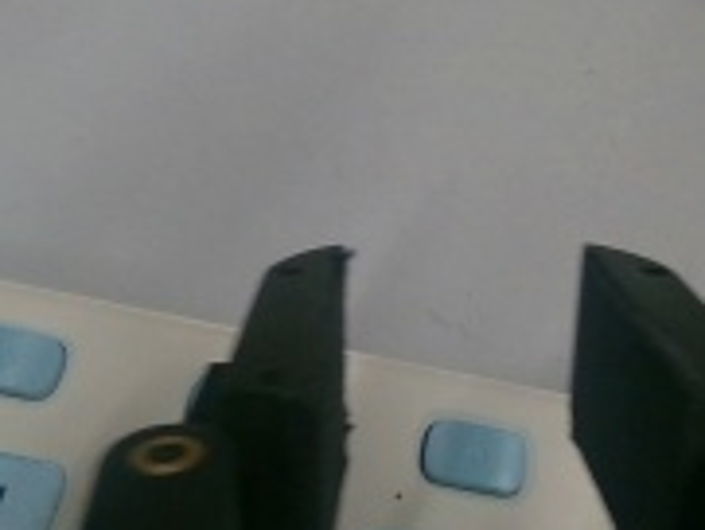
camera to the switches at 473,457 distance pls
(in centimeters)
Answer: 14.7cm or so.
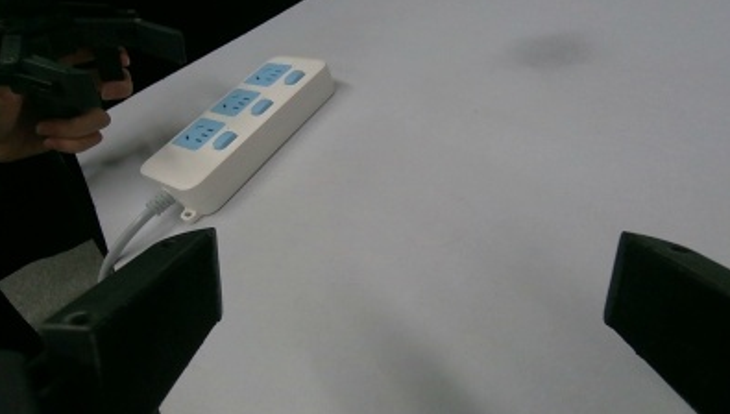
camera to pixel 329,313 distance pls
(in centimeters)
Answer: 20.5cm or so.
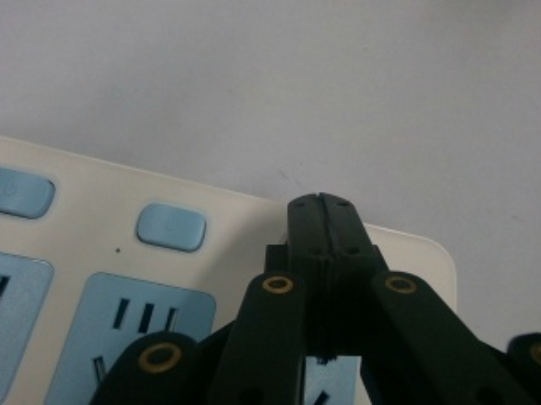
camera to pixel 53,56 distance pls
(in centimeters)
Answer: 14.7cm or so.
